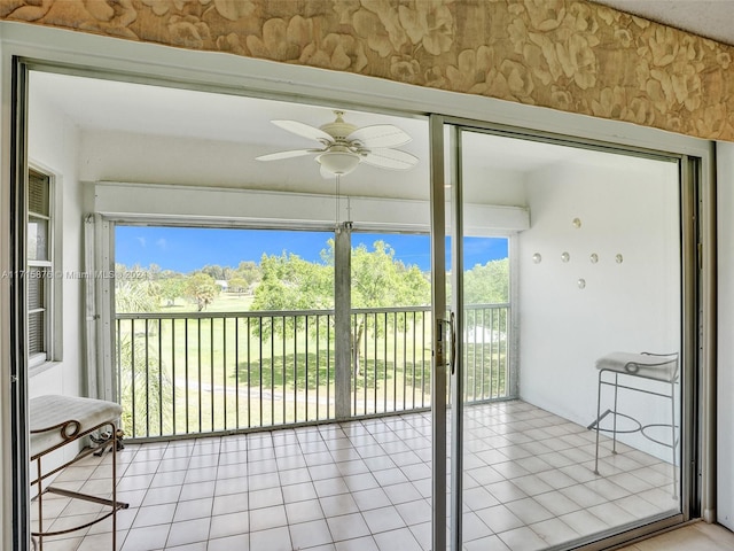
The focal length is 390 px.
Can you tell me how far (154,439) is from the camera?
9.54ft

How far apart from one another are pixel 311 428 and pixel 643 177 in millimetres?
2803

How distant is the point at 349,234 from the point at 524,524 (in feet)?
7.65

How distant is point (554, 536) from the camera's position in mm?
1711

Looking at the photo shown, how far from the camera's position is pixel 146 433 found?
2.95m

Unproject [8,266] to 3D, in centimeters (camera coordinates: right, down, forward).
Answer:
(-93, -2, 101)

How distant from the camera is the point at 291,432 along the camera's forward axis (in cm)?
309

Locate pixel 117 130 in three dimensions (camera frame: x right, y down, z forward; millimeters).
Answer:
(-1751, -1019, 2725)

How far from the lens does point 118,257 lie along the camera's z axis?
9.36 feet

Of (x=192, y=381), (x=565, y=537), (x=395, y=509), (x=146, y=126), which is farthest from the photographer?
(x=192, y=381)

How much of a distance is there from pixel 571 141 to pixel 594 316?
2.76 ft

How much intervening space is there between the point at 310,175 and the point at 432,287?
2.08 metres

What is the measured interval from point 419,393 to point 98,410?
8.85 ft

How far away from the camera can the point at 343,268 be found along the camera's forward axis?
334 cm

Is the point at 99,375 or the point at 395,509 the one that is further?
the point at 99,375

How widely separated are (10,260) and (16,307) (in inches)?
5.0

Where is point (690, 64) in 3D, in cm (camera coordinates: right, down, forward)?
(137, -89, 164)

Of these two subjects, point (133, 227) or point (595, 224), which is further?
point (133, 227)

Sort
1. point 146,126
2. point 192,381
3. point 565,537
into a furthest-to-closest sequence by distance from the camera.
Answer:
1. point 192,381
2. point 146,126
3. point 565,537

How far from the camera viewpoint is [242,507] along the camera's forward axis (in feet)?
6.77

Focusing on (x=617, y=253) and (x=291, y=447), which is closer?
(x=617, y=253)

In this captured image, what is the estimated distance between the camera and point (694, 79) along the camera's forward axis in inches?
64.7

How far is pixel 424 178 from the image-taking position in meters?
3.47
